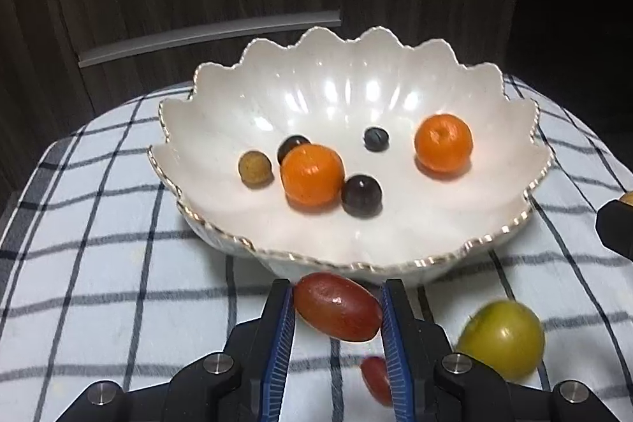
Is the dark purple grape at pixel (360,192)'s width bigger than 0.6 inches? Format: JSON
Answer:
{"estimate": true}
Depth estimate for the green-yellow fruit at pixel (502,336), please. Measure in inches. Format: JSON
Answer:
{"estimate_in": 6.6}
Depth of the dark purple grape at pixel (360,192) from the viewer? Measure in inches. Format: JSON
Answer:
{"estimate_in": 10.3}
